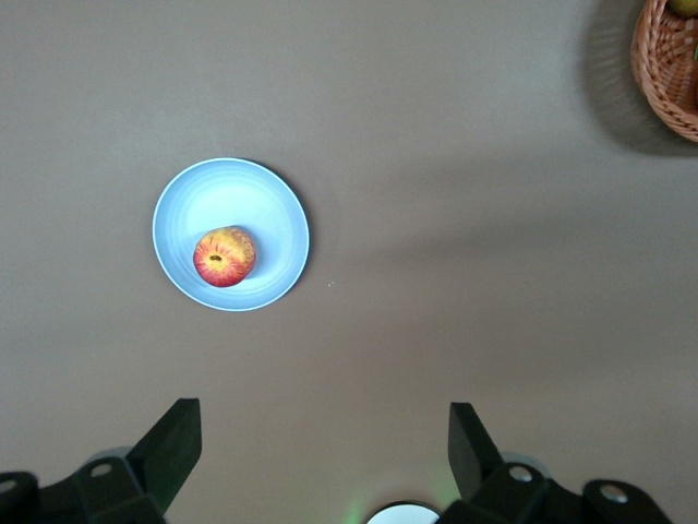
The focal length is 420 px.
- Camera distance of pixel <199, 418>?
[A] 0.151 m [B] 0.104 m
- A
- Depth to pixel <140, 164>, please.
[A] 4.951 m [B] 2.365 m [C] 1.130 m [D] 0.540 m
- D
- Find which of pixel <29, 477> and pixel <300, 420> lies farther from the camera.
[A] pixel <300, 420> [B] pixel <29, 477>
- A
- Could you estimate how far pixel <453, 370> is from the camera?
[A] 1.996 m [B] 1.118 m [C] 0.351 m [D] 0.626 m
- D
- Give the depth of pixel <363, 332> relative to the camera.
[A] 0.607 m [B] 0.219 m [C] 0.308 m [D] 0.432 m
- A
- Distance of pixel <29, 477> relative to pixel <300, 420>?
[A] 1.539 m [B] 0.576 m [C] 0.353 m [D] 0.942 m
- B
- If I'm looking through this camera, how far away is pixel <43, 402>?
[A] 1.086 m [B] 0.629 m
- B
